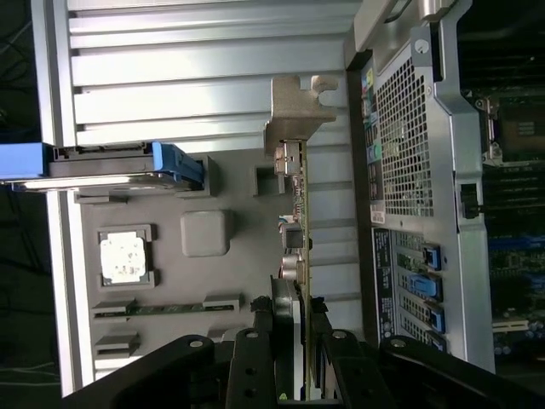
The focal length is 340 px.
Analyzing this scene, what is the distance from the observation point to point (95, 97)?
35.4cm

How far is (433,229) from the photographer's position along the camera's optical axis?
0.709 feet

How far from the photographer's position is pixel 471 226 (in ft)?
0.62

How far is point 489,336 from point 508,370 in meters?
0.20

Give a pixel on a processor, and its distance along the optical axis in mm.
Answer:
(124, 258), 333 mm

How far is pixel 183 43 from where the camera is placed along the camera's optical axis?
1.161 ft

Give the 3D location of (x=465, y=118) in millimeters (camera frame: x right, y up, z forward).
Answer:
(110, 51, 188)

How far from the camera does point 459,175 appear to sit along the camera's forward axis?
18.9 cm

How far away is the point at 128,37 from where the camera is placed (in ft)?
1.16

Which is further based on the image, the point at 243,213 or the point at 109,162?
the point at 243,213

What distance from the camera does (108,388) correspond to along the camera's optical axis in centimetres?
7.8

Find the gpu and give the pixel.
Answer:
[298, 214]

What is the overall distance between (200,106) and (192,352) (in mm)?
304

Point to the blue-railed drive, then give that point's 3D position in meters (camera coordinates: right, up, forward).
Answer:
[111,163], at (-0.095, 0.027, 0.199)

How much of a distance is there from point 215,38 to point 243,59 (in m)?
0.04

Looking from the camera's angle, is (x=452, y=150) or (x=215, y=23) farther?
(x=215, y=23)

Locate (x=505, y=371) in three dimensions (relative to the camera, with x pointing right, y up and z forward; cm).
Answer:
(22.9, -16.0, 32.4)

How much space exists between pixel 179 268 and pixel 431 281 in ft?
0.79

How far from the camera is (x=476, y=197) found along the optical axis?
0.19 metres

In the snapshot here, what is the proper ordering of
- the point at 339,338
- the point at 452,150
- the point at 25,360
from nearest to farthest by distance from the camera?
the point at 339,338
the point at 452,150
the point at 25,360
